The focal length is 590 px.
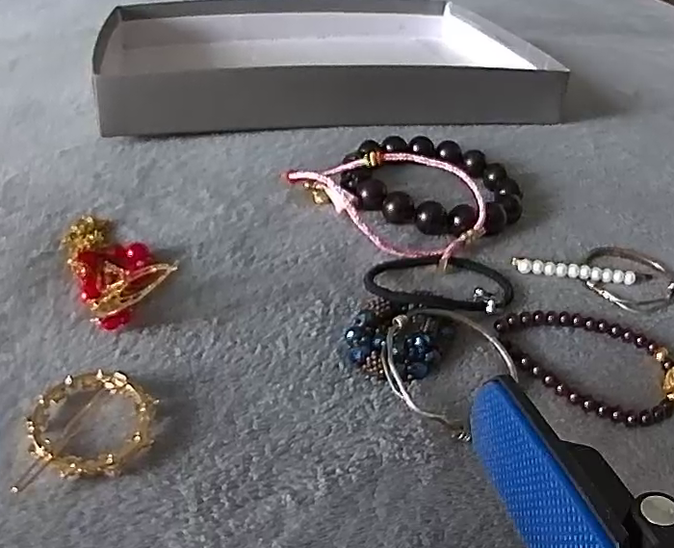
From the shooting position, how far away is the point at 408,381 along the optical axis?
0.192 metres

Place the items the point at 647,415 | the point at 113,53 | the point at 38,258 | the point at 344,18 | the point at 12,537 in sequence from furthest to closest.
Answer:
1. the point at 344,18
2. the point at 113,53
3. the point at 38,258
4. the point at 647,415
5. the point at 12,537

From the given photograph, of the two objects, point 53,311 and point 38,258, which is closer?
point 53,311

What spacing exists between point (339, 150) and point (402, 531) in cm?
21.1

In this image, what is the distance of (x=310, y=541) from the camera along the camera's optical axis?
141mm

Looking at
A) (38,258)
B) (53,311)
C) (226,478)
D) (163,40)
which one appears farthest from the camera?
(163,40)

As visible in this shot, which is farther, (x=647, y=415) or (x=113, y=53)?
(x=113, y=53)

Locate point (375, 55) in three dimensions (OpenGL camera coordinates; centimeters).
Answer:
(3.4, 17.0, -44.5)

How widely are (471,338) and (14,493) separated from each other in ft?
0.517

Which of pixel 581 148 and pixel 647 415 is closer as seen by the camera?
pixel 647 415

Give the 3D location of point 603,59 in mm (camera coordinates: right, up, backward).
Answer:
(271, 202, -519)

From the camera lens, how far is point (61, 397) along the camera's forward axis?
0.547ft

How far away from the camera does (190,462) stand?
15.8 centimetres

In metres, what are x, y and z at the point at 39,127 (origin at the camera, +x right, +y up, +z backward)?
(-0.175, 0.086, -0.314)

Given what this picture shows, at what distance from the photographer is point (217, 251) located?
23.6cm

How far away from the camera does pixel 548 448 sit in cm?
9.3

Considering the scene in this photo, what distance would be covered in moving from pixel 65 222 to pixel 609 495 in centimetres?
23.5

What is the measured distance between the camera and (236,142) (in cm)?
30.8

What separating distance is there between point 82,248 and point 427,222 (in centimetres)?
14.4

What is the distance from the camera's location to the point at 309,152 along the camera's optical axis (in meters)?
0.304

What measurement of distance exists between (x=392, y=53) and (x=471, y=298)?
0.289 m

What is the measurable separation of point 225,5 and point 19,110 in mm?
193

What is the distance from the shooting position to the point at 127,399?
17.3cm
